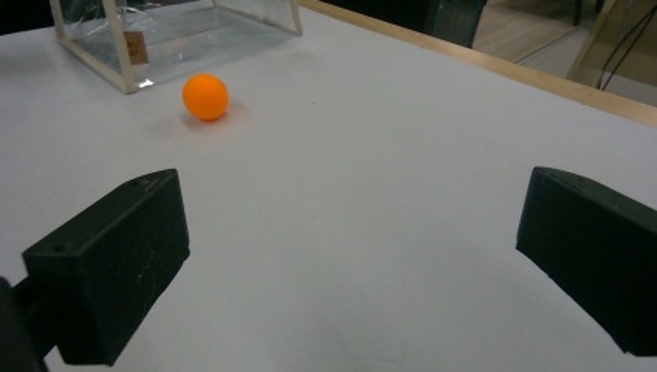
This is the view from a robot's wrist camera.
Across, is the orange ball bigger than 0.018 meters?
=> Yes
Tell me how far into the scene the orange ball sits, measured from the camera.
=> 0.295 meters
